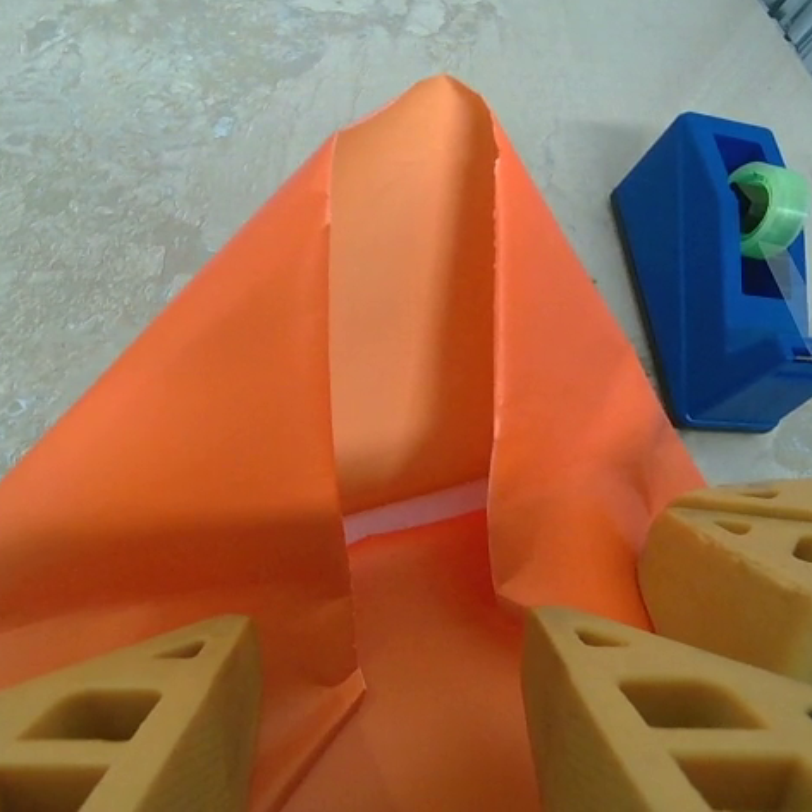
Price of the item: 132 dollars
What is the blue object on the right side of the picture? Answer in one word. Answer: Dispenser
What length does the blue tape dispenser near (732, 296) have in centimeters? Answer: Along its longest axis, the blue tape dispenser near (732, 296) measures 16.3cm.
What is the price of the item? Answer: The item costs 132 dollars.
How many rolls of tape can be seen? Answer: Just one.
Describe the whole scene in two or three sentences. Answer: A large piece of folded orange paper rises to a peak in the middle of a pale, worn surface, with an opening between its two side flaps. A blue tape dispenser holding a greenish roll of tape sits to the right. Tan gripper fingers with cut-out holes reach in from the bottom of the view.
